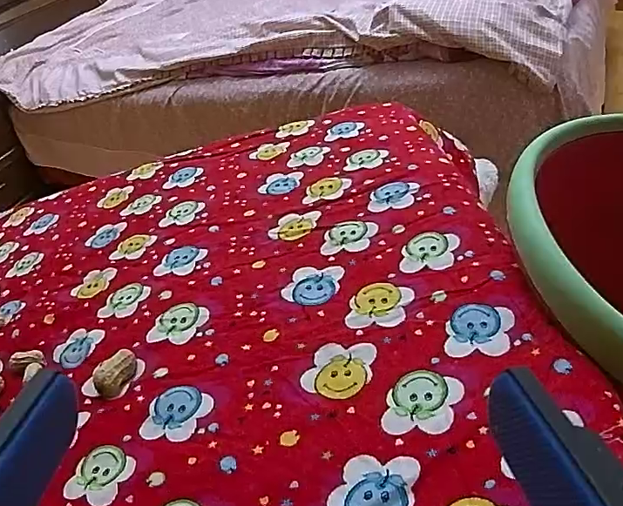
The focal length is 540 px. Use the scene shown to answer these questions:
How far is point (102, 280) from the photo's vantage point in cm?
39.0

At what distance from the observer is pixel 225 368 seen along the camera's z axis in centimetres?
28.8

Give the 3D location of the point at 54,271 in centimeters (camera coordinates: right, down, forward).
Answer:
(-22.0, 1.8, 42.4)

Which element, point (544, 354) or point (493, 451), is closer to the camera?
point (493, 451)

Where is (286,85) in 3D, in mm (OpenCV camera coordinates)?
(-51, -352, 1091)

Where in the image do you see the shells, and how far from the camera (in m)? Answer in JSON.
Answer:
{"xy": [114, 373], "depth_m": 0.288}

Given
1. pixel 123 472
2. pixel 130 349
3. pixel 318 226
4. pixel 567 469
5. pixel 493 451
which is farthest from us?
pixel 318 226

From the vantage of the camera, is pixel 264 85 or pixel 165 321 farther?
pixel 264 85

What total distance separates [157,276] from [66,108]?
4.683 feet

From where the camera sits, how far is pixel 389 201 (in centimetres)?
38.1

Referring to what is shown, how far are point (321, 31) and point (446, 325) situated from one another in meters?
0.920

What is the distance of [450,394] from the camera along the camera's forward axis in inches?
9.33

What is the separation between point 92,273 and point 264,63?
0.863 meters

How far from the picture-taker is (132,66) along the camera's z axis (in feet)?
4.587

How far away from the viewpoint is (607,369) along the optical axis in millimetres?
224

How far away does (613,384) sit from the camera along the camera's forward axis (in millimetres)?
224

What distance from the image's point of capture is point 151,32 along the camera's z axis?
1710 millimetres

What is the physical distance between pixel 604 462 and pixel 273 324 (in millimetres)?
242
